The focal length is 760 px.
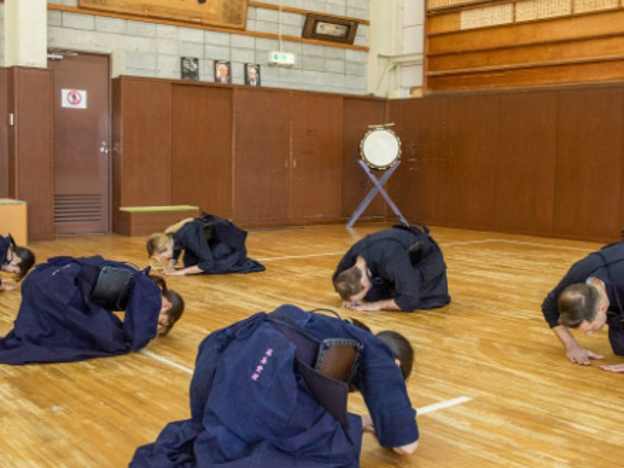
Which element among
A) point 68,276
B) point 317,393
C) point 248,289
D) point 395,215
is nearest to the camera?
point 317,393

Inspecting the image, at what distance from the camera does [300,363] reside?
198 cm

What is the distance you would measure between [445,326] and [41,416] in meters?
2.22

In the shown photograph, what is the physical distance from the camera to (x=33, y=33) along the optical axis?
25.5 feet

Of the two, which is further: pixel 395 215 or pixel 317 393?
pixel 395 215

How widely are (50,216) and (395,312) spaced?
4902 mm

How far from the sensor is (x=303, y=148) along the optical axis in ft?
32.6

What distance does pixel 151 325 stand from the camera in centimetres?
344

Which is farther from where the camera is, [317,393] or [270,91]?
[270,91]

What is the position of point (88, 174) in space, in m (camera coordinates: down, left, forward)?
(-0.68, 2.52, 8.71)

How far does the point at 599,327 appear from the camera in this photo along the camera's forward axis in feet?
9.37

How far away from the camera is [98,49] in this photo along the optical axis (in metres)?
8.56

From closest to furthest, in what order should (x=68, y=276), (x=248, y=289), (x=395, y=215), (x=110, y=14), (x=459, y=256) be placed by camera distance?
(x=68, y=276), (x=248, y=289), (x=459, y=256), (x=110, y=14), (x=395, y=215)

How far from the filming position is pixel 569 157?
8.41m

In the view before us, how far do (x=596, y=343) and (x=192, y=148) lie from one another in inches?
250

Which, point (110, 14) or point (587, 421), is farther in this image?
point (110, 14)

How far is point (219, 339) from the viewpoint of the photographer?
6.97 feet

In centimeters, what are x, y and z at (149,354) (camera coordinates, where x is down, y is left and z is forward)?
(55, 74, 353)

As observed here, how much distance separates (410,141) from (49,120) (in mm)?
4642

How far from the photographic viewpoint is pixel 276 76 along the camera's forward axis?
388 inches

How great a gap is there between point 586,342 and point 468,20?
6220 mm

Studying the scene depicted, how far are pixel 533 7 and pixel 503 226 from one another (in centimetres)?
257

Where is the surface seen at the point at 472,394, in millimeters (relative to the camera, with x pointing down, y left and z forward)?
(629, -630, 2964)
